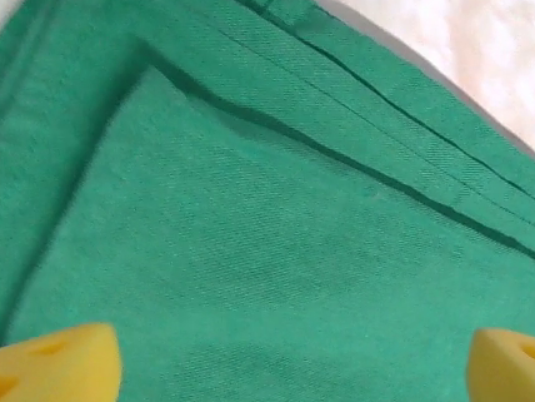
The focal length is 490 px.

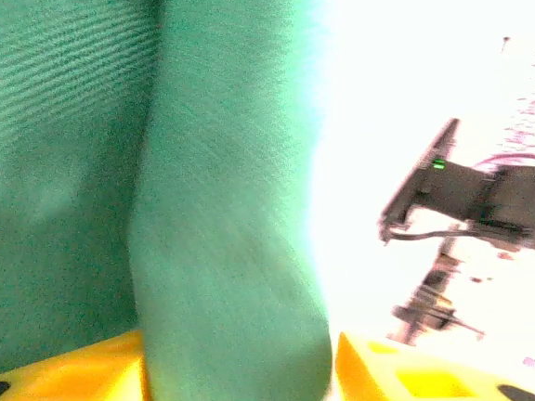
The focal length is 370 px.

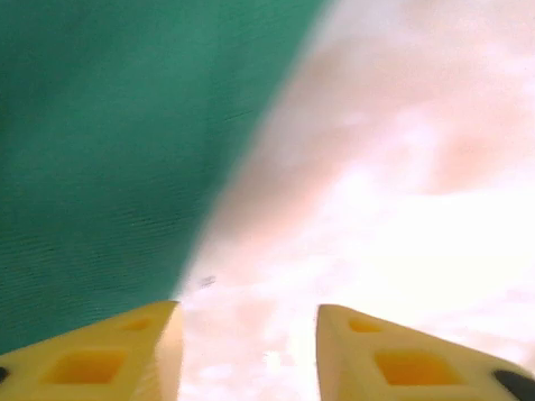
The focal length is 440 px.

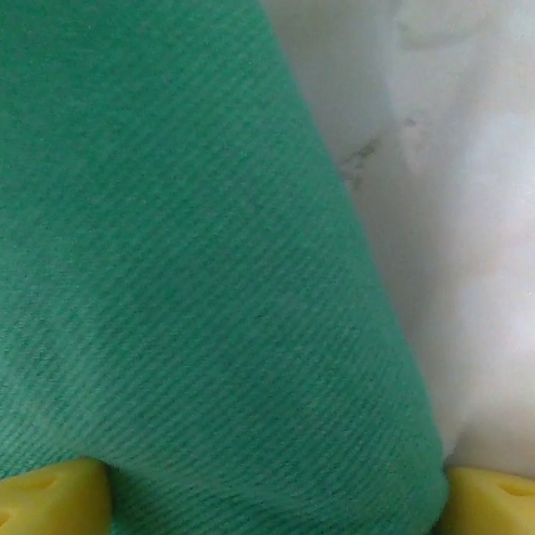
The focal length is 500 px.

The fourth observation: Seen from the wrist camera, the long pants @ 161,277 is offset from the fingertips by 1.8 cm to the left.
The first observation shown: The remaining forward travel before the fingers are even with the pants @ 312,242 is 14.5 cm.
